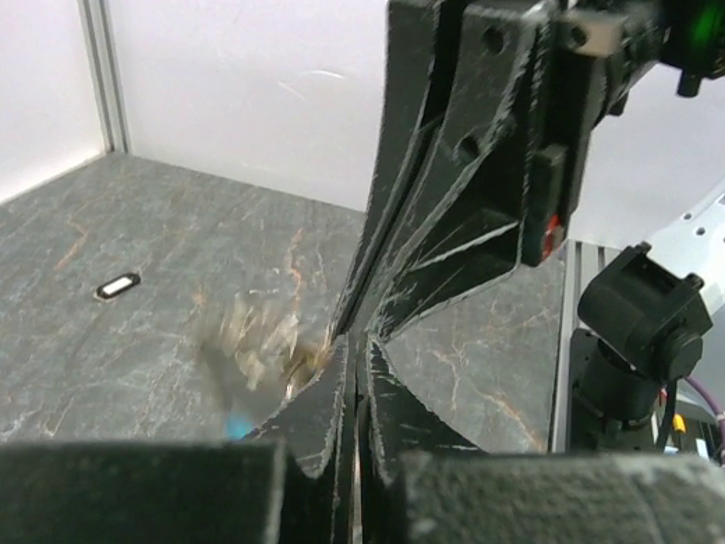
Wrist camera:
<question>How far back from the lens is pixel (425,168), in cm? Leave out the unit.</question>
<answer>17.9</answer>
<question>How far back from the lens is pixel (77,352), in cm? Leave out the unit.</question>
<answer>49.5</answer>
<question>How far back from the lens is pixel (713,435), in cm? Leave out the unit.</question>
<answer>47.6</answer>
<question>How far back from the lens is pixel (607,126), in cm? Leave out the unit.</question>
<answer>66.4</answer>
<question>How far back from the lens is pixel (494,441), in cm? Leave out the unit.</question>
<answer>45.2</answer>
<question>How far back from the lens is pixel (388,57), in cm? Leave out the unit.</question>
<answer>18.1</answer>
